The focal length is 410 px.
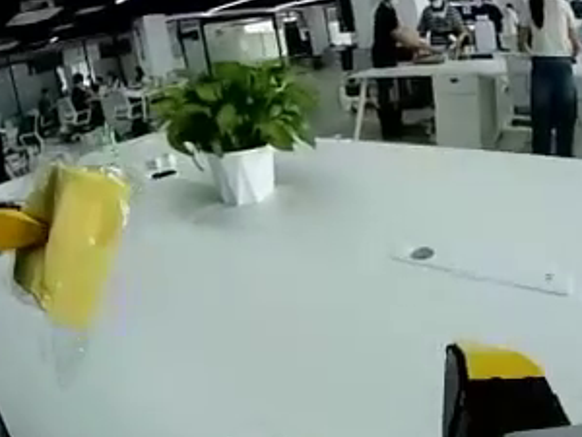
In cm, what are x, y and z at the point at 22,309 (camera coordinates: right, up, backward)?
(-44.2, -16.9, -57.3)

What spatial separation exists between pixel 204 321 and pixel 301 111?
1.763 feet

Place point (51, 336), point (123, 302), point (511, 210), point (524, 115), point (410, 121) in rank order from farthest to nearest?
point (410, 121), point (524, 115), point (511, 210), point (123, 302), point (51, 336)

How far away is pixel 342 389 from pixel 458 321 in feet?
0.59

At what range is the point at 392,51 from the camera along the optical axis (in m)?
3.90

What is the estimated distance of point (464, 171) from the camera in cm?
97.7

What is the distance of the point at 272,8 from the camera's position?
16.873ft

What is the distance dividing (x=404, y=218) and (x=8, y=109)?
217.62 inches

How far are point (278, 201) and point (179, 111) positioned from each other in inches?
11.99

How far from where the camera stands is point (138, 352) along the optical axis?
48.4cm

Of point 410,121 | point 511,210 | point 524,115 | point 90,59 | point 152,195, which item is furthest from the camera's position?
point 90,59

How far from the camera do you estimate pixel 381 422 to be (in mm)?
360

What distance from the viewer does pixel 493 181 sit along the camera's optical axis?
886mm

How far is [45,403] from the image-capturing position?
0.39m

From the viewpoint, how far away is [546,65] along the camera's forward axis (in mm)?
2101

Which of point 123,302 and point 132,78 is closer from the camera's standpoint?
point 123,302

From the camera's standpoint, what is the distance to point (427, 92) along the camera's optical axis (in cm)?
366.5

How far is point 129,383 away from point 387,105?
4020 mm

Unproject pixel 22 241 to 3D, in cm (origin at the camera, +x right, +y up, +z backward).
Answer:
(-16.0, -1.8, -20.9)

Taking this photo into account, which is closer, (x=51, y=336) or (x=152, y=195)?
(x=51, y=336)

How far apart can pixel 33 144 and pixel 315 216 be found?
207.75 inches

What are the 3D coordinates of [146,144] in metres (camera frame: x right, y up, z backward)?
(-0.652, 0.333, -1.753)

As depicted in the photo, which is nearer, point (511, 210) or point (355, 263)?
point (355, 263)
